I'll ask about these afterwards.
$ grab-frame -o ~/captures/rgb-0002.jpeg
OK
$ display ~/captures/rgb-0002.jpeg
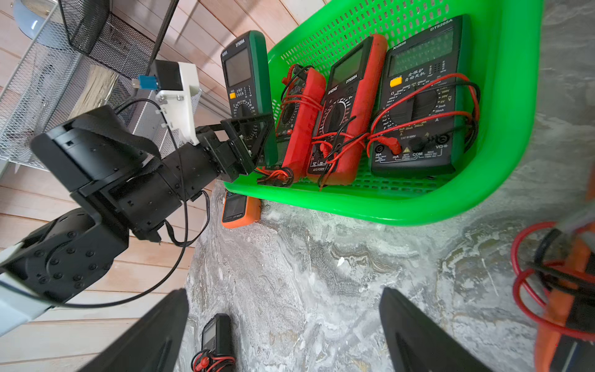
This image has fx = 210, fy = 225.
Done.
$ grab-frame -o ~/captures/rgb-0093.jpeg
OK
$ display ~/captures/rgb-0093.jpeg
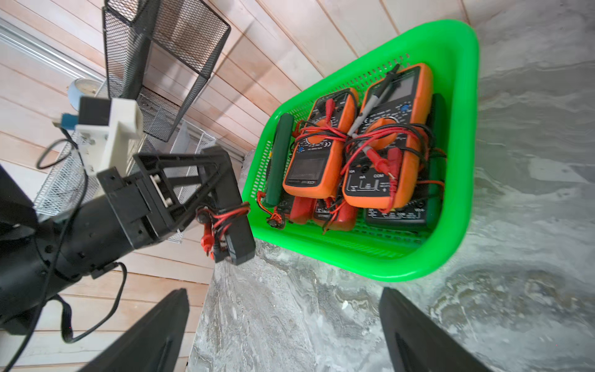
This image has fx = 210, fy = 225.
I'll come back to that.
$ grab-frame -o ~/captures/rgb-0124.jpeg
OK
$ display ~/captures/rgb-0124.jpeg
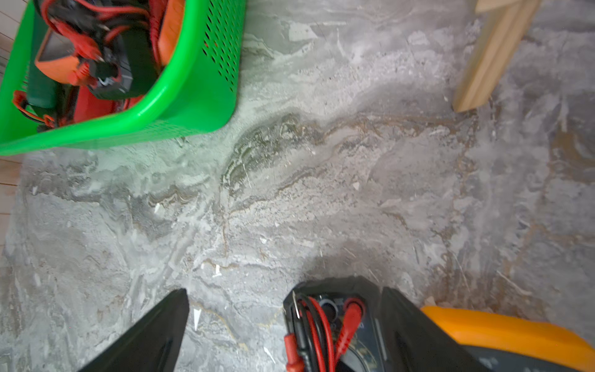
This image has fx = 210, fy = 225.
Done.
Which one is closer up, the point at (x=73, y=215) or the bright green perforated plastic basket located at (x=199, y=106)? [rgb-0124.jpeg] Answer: bright green perforated plastic basket located at (x=199, y=106)
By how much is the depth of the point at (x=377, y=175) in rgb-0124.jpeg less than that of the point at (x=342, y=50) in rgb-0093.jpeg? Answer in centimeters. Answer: 23.2
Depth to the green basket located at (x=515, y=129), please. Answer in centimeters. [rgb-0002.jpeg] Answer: 11.4
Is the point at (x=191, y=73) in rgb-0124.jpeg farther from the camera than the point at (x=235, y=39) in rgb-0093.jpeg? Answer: No.
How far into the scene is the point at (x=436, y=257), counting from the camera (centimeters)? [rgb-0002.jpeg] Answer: 19.9
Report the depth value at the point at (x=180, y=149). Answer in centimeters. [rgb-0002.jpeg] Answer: 23.3
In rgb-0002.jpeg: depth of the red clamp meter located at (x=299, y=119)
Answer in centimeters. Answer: 32.0
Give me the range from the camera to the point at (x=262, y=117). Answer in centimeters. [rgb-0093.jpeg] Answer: 63.6
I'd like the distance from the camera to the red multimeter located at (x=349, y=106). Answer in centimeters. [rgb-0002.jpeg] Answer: 26.7
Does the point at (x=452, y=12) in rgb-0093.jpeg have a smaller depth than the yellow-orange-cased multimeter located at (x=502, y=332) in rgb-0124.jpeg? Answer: No.
